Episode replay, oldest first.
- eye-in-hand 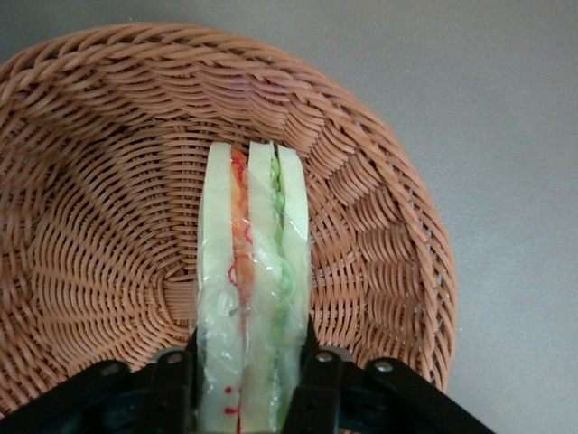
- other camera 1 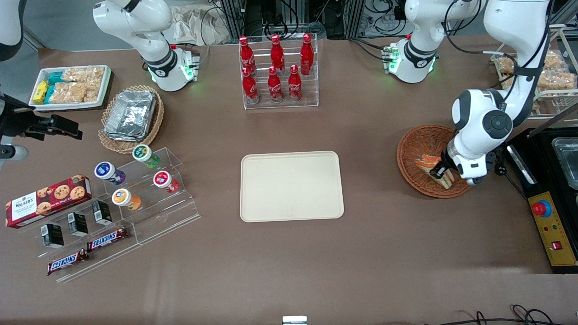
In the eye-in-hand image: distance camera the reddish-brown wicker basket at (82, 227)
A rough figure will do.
8 inches
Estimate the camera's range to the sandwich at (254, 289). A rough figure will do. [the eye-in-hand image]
5 inches
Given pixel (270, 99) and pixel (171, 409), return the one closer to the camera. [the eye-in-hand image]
pixel (171, 409)
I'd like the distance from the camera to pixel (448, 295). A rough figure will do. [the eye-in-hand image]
7 inches
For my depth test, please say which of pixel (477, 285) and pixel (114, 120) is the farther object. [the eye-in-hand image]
pixel (477, 285)
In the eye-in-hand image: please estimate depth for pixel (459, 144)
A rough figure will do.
8 inches
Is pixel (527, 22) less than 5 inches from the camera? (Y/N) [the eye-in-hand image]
N
